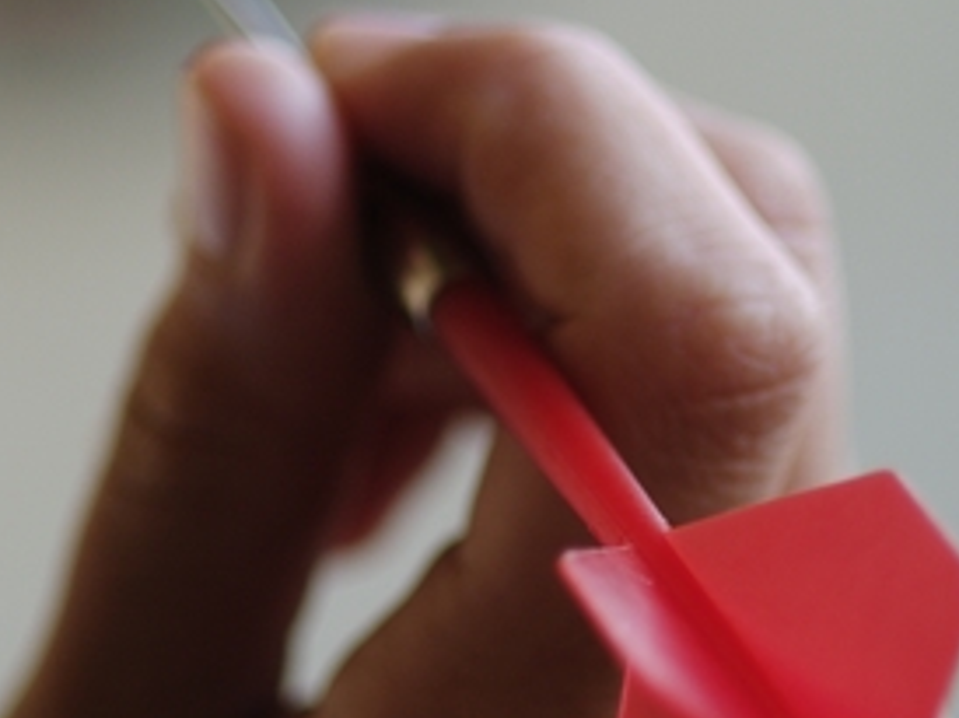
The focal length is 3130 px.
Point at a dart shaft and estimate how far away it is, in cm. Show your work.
Position in the image: (544, 415)
Opposite edges: (446, 288), (649, 555)
Apparent span = √((649 - 446)² + (555 - 288)²) = 335 px
True span ≈ 3.3 cm
Depth = focal length · true span / apparent span = 3130 · 3.3 / 335 = 30.8 cm
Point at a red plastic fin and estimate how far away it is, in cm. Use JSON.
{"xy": [845, 621], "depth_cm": 23.8}
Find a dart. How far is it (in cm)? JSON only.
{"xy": [715, 632], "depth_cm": 25.1}
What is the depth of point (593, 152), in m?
0.358
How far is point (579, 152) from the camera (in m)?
0.359
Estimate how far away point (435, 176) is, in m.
0.395
